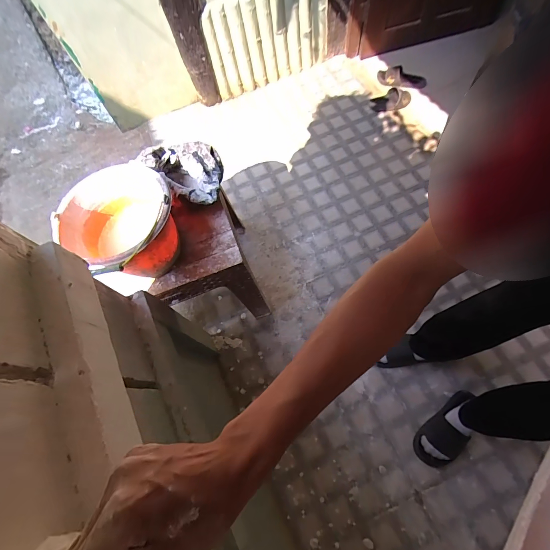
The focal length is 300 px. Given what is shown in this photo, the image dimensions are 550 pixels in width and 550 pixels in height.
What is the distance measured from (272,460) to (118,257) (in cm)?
54.2

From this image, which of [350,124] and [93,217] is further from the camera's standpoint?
[350,124]

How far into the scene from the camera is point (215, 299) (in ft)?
4.103

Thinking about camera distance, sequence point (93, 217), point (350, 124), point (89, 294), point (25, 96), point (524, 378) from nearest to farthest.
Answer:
1. point (89, 294)
2. point (93, 217)
3. point (524, 378)
4. point (350, 124)
5. point (25, 96)

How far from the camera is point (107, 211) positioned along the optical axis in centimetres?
80.9

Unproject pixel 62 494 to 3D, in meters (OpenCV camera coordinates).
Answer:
(-0.202, 0.208, 0.288)

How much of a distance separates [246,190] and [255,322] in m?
0.662

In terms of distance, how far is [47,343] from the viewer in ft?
1.218

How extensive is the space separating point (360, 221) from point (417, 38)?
117.1cm

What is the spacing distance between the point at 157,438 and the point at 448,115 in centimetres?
182.1

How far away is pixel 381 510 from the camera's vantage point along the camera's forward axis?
941 mm

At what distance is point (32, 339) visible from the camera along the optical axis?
0.356 metres

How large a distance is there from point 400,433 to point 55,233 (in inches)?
45.72

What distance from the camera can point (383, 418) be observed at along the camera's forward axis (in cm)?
103.7

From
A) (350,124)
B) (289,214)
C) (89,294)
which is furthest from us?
(350,124)

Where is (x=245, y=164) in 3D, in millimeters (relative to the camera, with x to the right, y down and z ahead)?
(-234, -869, 2378)

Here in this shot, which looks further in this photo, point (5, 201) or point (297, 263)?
point (5, 201)

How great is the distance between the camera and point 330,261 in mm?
1301

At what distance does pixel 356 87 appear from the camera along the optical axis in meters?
1.624

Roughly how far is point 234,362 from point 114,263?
66.5cm

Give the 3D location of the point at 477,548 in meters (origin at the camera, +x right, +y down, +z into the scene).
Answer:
(0.589, 0.796, 0.880)

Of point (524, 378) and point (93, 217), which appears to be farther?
point (524, 378)

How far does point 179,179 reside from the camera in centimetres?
92.5
